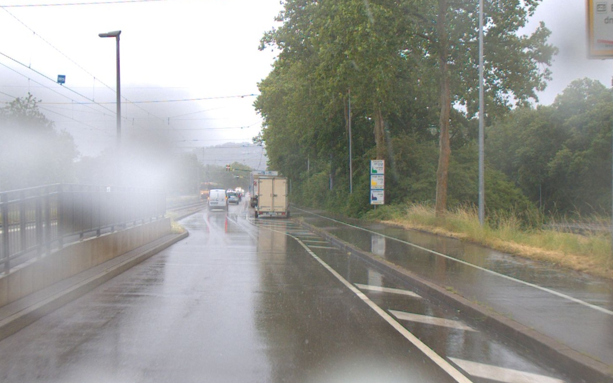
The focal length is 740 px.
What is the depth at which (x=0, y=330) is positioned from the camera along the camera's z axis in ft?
24.4

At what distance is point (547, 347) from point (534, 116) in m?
8.02

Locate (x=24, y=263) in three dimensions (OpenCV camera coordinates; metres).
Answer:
(-3.86, 0.94, 9.86)

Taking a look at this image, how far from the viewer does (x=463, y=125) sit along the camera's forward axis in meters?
43.2

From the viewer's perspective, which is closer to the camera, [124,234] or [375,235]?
[124,234]

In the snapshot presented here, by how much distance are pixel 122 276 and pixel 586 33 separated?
9661mm

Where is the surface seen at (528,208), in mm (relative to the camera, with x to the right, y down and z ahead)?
(12218, 914, 41416)

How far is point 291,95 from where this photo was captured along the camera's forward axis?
215 feet

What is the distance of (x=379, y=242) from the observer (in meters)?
39.6

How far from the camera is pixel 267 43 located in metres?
53.0

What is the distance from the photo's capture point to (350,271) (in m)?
39.2

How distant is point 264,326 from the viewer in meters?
8.66

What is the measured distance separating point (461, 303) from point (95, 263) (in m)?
6.84

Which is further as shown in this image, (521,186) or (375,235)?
(521,186)

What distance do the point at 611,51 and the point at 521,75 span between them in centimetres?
161

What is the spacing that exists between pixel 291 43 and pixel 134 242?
35.6 m

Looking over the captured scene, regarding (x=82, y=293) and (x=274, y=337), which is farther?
(x=82, y=293)

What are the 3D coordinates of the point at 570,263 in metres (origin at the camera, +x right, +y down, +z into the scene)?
(5.45, 1.41, 15.55)

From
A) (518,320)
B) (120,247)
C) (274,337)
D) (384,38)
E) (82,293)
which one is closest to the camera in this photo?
(274,337)

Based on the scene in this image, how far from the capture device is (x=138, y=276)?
13.4m

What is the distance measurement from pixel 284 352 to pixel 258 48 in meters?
47.5

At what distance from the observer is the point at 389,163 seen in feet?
130

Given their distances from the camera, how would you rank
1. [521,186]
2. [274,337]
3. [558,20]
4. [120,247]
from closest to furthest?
1. [274,337]
2. [558,20]
3. [120,247]
4. [521,186]
